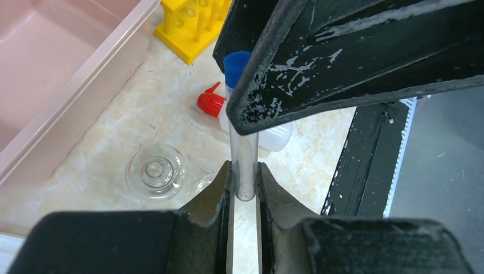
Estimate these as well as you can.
Tell me which way the flask at [156, 172] should move sideways to be centred in the frame.
right
Which way, closer to the camera or farther from it, must the flask at [156, 172] be carried to arrive at the blue-capped tube at [242, 149]?
closer
Which direction, right or left, gets the flask at [156, 172] over to the blue-capped tube at [242, 149]?
right
